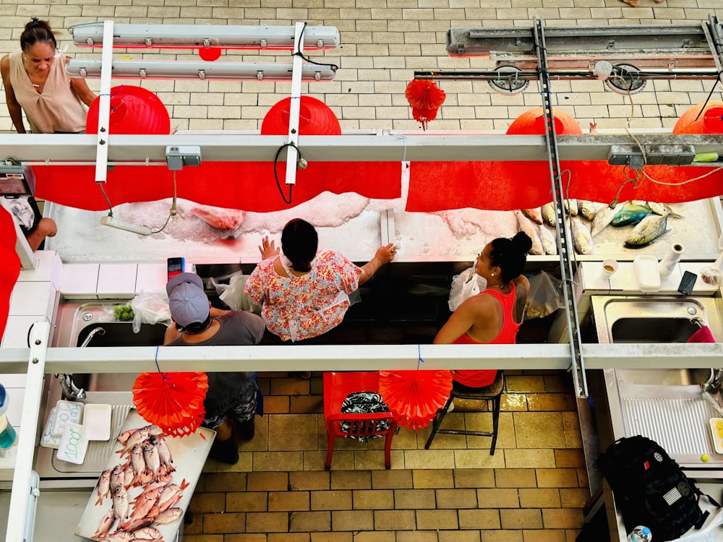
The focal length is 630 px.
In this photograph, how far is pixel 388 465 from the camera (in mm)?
4617

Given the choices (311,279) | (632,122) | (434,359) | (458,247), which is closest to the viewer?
(434,359)

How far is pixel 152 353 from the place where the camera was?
245 cm

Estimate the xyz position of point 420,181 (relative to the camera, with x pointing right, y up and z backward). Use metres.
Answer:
(0.35, 0.54, -3.80)

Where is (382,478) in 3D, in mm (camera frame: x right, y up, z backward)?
(150, -1505, -4609)

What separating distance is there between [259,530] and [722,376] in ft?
10.6

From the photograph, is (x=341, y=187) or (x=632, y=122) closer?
(x=341, y=187)

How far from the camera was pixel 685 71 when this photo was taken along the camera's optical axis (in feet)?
11.6

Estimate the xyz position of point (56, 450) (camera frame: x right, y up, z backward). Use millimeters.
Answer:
(-1863, -1095, -3869)

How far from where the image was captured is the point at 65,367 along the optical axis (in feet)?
8.11

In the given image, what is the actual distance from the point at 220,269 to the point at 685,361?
115 inches

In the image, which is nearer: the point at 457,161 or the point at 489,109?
the point at 457,161

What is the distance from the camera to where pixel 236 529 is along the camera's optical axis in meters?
4.43

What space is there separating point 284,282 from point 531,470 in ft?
7.94

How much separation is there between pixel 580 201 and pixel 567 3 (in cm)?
345

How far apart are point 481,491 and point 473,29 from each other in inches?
124

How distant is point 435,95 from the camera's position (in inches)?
183

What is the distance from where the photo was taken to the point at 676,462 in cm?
388

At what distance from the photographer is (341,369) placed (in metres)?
2.46

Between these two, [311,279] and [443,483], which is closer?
[311,279]

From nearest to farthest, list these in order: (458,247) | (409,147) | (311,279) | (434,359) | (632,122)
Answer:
(434,359)
(409,147)
(311,279)
(458,247)
(632,122)

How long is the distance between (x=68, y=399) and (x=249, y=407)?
44.4 inches

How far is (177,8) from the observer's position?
675 cm
